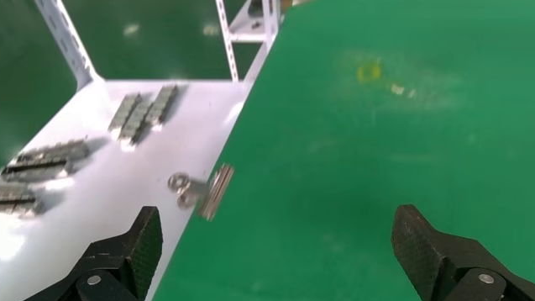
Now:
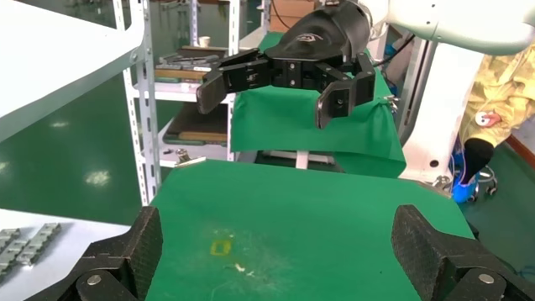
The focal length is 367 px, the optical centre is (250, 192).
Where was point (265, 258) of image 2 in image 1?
[427, 77]
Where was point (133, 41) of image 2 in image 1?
out of view
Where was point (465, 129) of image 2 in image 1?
out of view
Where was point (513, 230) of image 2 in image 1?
out of view
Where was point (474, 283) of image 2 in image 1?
on the gripper
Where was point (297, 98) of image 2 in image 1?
out of view
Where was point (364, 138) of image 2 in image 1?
out of view
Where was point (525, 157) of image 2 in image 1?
out of view
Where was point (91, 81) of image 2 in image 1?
out of view
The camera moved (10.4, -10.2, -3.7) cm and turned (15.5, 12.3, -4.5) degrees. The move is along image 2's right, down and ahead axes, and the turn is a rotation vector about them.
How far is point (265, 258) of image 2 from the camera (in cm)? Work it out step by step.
Same point in image 1: (427, 77)
Lens distortion: small
Corrected for the turn = (427, 77) rotated by (-15.5, -12.3, 4.5) degrees = (336, 194)
Disparity in x = 336 - 265 = 71 px
Pixels from centre = 336 - 250 = 86 px
Depth = (focal length × move right - pixels from centre × move ahead) / disparity = (367 × 10.4 - 86 × (-3.7)) / 71 = (3816.8 - (-318.2)) / 71 = 4135 / 71 = 58.2 cm
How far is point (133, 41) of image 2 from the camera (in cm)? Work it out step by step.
Same point in image 1: out of view, so can't triangulate
Depth ≈ 55.8 cm
